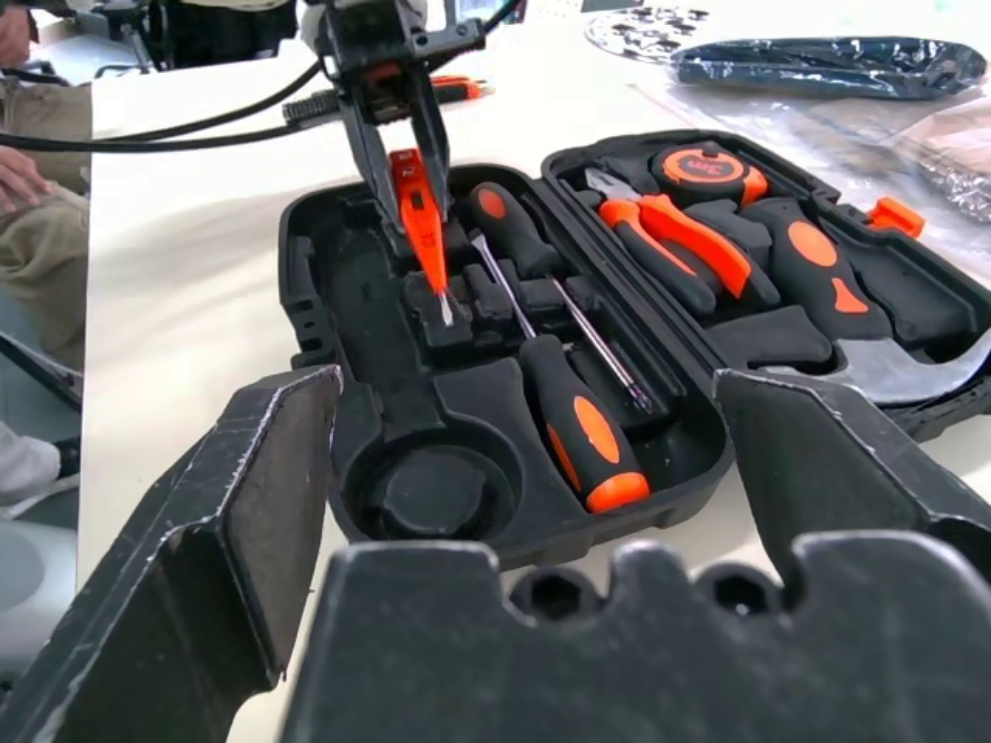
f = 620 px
With respect to the hammer near [810, 271], what is the relative position of the orange-black handle near [590, 445] along the camera's left/right, up/down and forward/back axes?
left by 11.3 cm, down by 7.2 cm and back by 6.7 cm

Is the width of the orange-black handle small enough for fingers that open to 1 cm? Answer yes or no.
no

